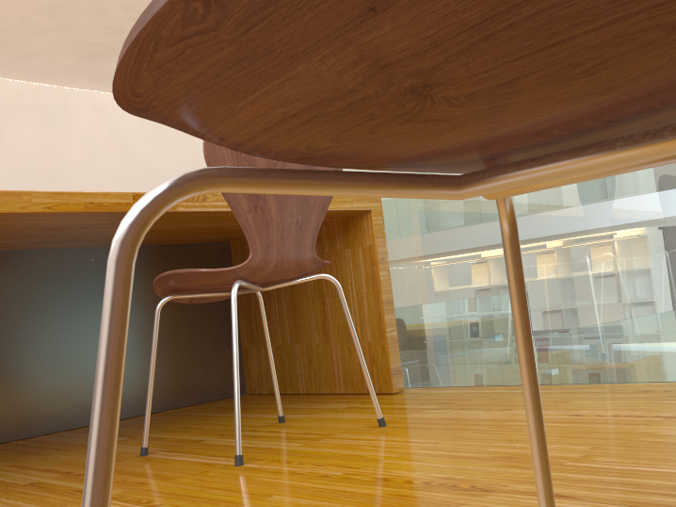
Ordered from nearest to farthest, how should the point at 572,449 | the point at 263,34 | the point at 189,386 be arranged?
the point at 263,34
the point at 572,449
the point at 189,386

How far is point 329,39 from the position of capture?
249 mm

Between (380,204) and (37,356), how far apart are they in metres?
1.13

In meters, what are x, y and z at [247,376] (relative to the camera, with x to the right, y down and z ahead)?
(-0.33, 0.44, 3.02)

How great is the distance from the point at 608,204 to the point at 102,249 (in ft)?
5.13

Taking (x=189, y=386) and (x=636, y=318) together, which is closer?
(x=636, y=318)

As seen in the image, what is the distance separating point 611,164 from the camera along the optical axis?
34 cm

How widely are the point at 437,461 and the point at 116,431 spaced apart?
1149 millimetres

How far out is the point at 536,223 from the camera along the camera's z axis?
2.30 meters

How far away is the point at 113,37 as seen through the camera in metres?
7.62

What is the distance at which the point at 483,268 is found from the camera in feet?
7.93

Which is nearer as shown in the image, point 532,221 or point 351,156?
point 351,156

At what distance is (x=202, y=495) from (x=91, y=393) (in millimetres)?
1342

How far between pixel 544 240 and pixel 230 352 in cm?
125

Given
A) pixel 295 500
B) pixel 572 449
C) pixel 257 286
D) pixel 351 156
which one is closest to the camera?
pixel 351 156

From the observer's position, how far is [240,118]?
1.01ft

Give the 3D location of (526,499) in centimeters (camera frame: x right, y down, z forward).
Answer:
(25, 33, 112)

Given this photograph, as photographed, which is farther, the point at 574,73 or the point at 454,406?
the point at 454,406

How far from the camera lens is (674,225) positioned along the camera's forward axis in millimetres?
2051

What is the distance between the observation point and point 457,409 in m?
2.04

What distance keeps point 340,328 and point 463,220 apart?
0.53m

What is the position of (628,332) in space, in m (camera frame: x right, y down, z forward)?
(0.75, 0.20, 2.14)

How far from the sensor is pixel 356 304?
2598mm
